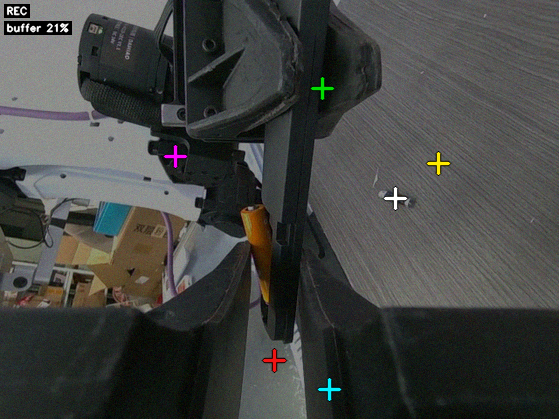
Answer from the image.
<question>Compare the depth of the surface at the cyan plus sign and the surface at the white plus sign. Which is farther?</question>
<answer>the surface at the white plus sign</answer>
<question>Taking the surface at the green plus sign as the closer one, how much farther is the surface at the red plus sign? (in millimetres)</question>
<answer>358 mm</answer>
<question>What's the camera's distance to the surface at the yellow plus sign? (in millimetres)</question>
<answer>329 mm</answer>
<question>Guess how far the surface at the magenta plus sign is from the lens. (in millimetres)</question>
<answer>285 mm</answer>
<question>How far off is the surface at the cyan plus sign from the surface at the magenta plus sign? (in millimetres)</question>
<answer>254 mm</answer>
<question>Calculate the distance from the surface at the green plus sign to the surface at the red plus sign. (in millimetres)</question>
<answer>434 mm</answer>
